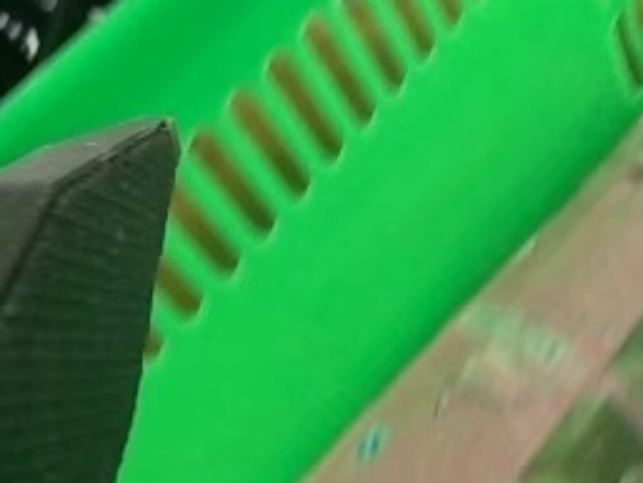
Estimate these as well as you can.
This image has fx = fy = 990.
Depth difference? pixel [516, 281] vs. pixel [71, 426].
Depth difference is 20 centimeters.

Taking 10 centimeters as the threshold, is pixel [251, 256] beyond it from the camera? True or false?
True

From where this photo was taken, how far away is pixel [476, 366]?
Close to 27 centimeters.

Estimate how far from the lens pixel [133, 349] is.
Around 9 centimeters.

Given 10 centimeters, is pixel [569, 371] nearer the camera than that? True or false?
False

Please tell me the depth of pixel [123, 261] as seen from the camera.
It's 9 centimeters away.

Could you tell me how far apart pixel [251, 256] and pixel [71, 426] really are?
Around 16 centimeters.

